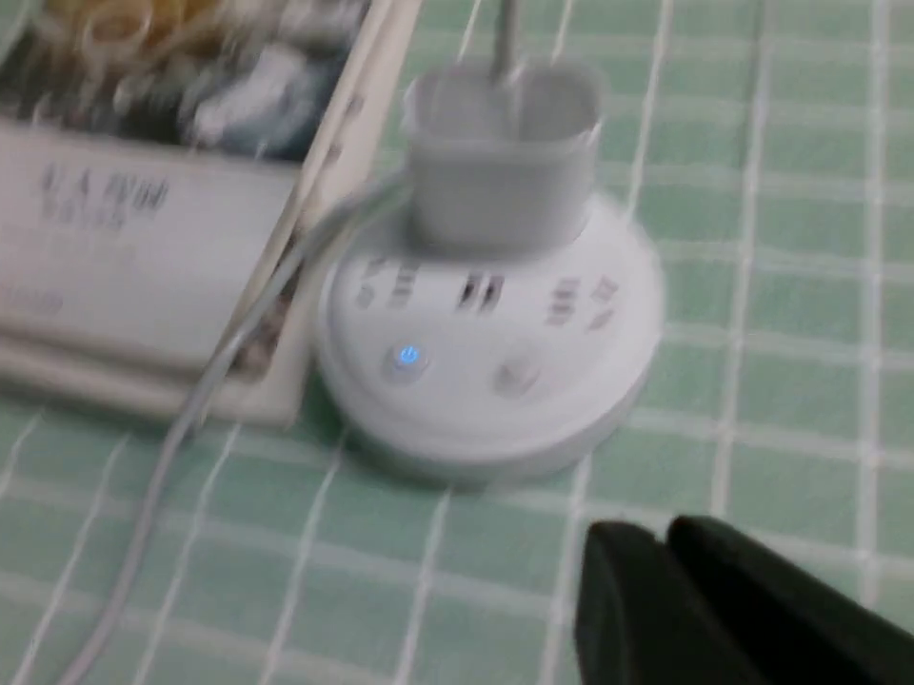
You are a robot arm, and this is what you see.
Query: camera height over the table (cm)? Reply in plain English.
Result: The lens's height over the table is 32.6 cm.
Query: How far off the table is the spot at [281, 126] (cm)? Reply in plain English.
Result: Relative to the table, the height of the spot at [281, 126] is 3.5 cm.
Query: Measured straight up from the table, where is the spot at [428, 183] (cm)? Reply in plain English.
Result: The spot at [428, 183] is 6.7 cm above the table.
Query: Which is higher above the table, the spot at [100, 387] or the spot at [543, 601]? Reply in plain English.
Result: The one that's higher is the spot at [100, 387].
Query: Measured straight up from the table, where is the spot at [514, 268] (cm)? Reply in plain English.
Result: Measured up from the table, the spot at [514, 268] is at 3.1 cm.
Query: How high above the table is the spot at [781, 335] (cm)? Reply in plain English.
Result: The spot at [781, 335] is 0.0 cm above the table.
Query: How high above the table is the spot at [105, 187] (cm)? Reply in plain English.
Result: The spot at [105, 187] is 3.5 cm above the table.
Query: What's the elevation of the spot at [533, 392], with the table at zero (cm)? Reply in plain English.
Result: The spot at [533, 392] is 3.0 cm above the table.
